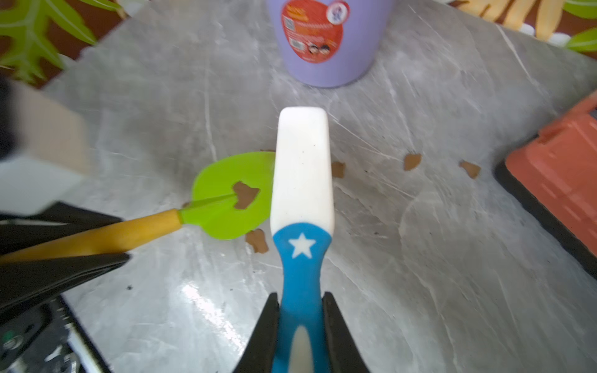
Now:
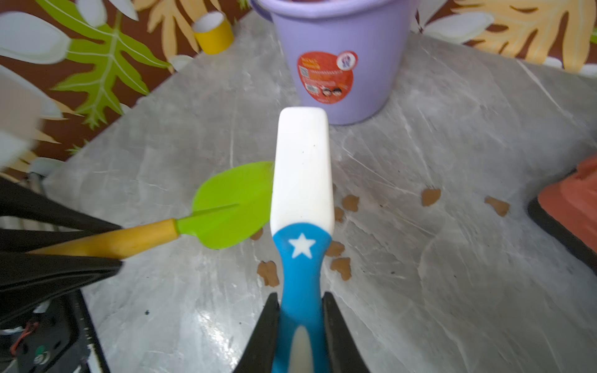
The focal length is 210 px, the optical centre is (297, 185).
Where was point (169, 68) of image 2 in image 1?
[119, 11]
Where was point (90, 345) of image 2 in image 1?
[69, 324]
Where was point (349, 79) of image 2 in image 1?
[339, 35]
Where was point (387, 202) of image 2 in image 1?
[372, 167]
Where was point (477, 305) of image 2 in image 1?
[447, 256]
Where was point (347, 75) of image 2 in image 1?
[337, 31]
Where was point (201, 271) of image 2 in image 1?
[185, 242]
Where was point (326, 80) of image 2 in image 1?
[313, 34]
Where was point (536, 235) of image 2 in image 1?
[499, 194]
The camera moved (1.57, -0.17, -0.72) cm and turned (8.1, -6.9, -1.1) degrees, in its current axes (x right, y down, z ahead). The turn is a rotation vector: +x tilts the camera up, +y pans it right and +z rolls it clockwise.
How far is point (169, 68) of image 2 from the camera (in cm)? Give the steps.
Same point in image 1: (119, 11)
Lens distortion: small, but non-square pixels can throw off triangulation
Depth ~ 56.0 cm
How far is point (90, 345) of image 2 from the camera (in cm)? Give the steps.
Same point in image 1: (69, 324)
Lens distortion: small, but non-square pixels can throw off triangulation
Depth ~ 27.6 cm
